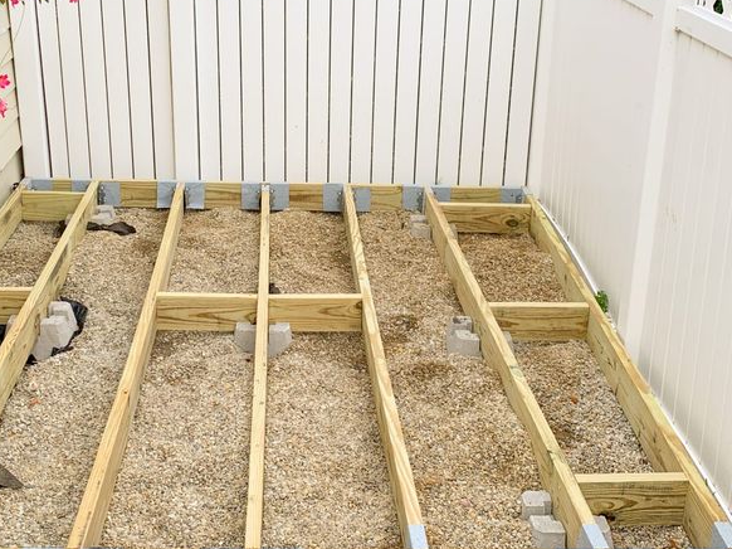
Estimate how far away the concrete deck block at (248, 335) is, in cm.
425.0
